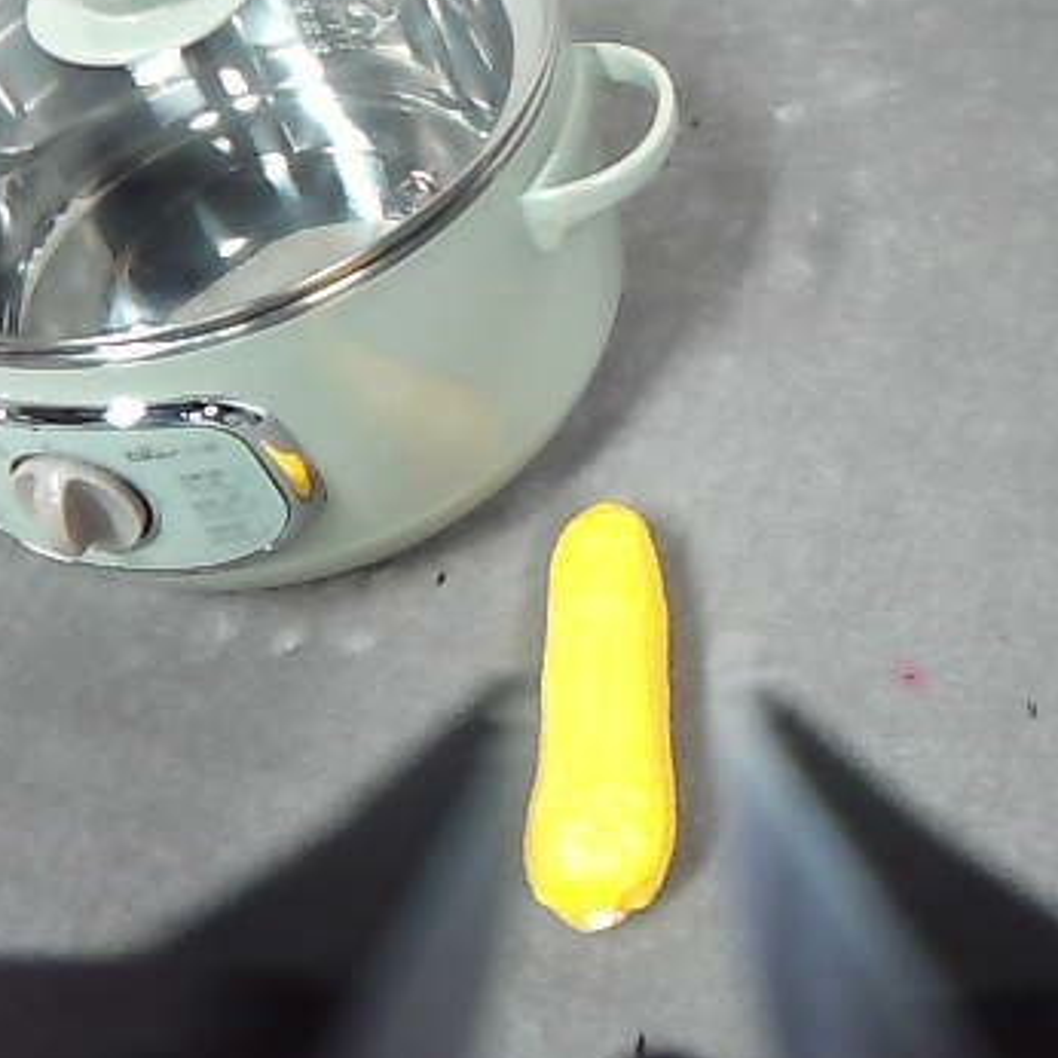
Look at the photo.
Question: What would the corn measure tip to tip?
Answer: Best guess, 13.1cm.

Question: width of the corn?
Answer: 3.8cm

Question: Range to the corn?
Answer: About 39.0cm from the camera.

